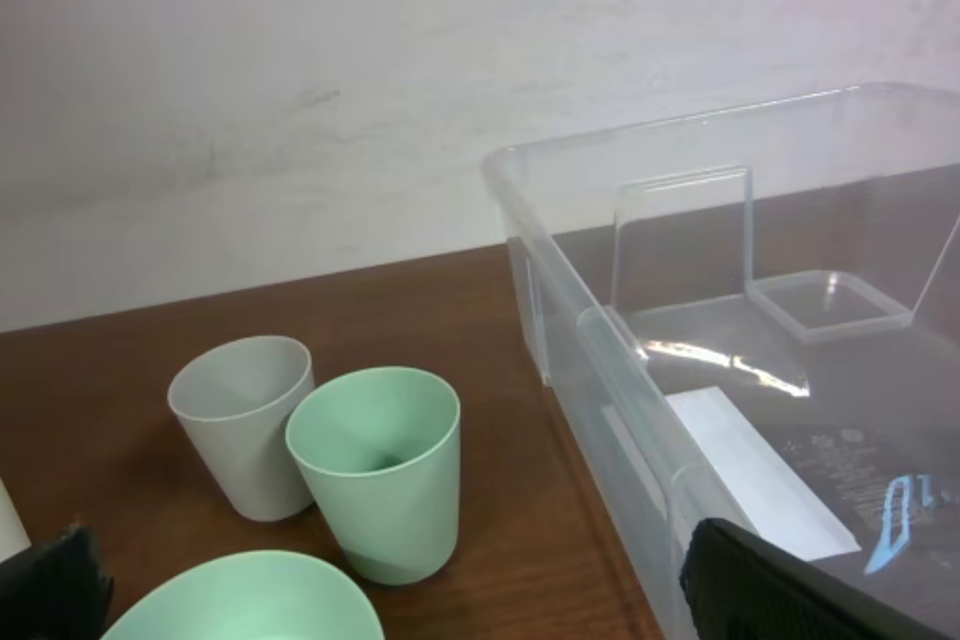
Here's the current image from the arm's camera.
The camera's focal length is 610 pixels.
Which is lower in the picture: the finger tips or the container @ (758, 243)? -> The finger tips.
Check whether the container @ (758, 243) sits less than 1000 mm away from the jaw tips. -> Yes.
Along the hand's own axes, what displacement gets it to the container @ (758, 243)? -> 258 mm right, then 58 mm down, then 354 mm forward.
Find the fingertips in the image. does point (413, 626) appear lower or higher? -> Lower.
